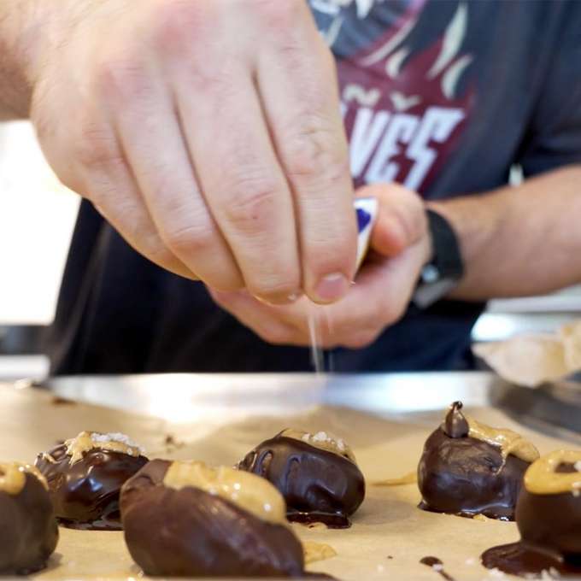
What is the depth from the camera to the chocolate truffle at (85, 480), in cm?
33.1
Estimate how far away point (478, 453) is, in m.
0.344
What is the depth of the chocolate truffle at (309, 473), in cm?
33.6
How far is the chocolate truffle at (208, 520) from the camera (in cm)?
26.3
